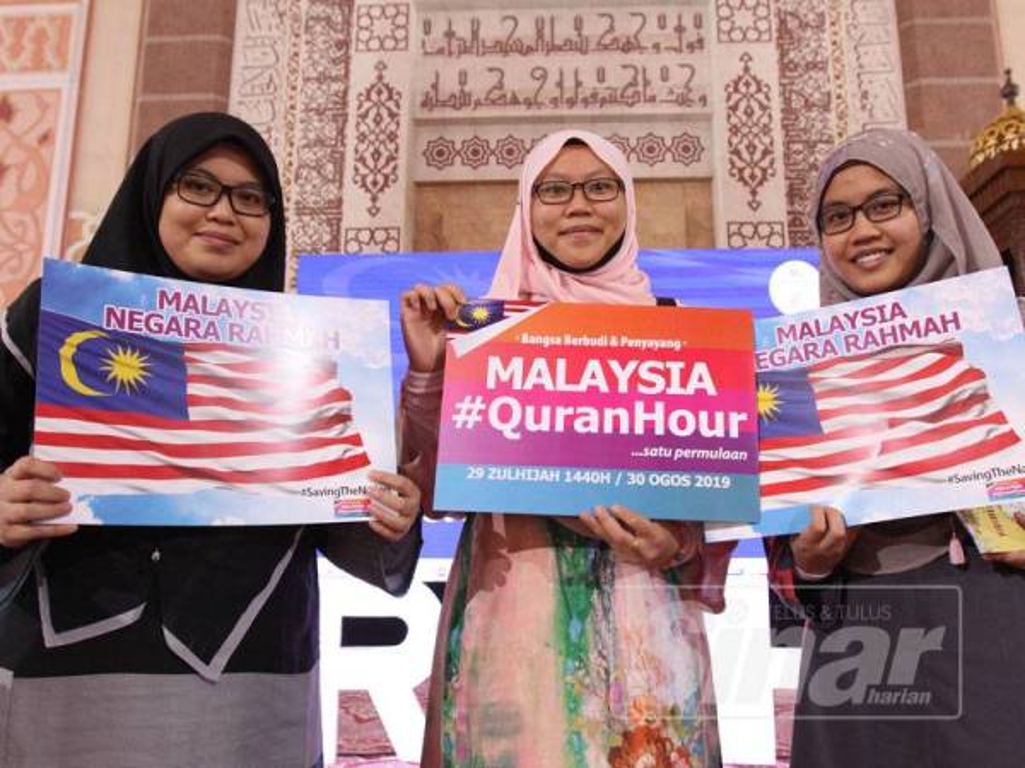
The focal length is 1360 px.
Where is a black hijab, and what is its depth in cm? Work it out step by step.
Location: (151, 188)
Opposite edges: (82, 258), (274, 162)
Apparent size = √((274 - 82)² + (258 - 162)²) = 215 px
True size ≈ 28.7 cm
Distance = focal length · true size / apparent size = 1360 · 28.7 / 215 = 181.5 cm
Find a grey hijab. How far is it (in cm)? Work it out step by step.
Location: (942, 261)
Opposite edges: (897, 572), (911, 135)
Apparent size = √((911 - 897)² + (572 - 135)²) = 437 px
True size ≈ 58.6 cm
Distance = focal length · true size / apparent size = 1360 · 58.6 / 437 = 182.4 cm
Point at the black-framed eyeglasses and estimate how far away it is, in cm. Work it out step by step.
Location: (217, 190)
Opposite edges: (175, 181), (272, 203)
Apparent size = √((272 - 175)² + (203 - 181)²) = 99 px
True size ≈ 13.3 cm
Distance = focal length · true size / apparent size = 1360 · 13.3 / 99 = 182.7 cm
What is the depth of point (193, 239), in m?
1.794
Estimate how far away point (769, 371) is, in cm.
177.4
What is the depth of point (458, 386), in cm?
172.2
